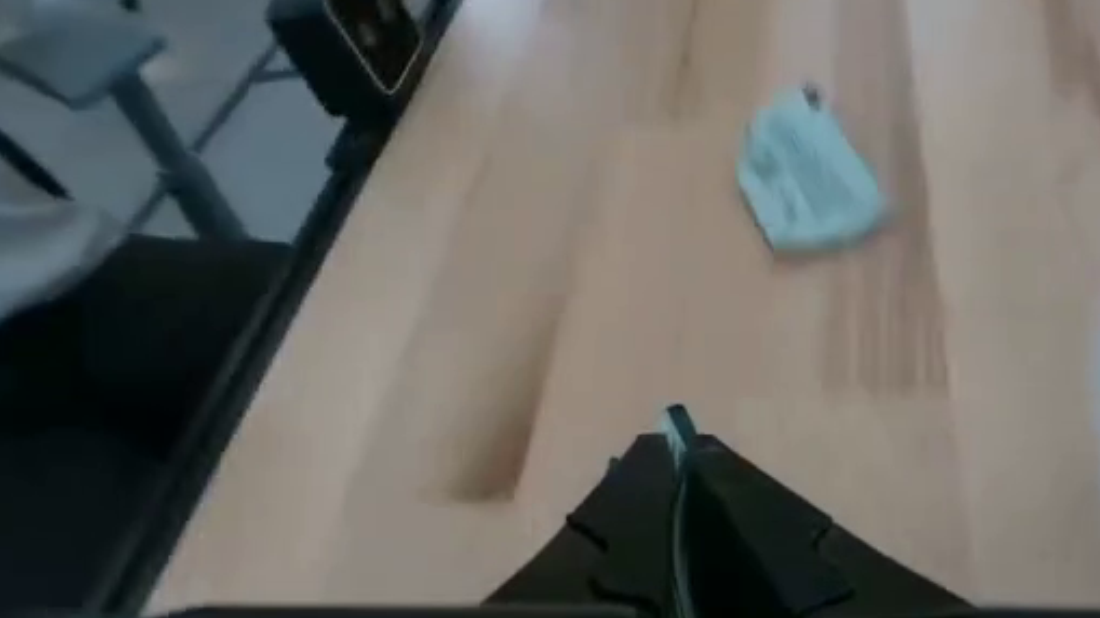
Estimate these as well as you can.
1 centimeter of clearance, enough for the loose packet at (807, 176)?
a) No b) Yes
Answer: a)
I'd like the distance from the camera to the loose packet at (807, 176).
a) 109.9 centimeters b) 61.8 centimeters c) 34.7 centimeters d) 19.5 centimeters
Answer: d)
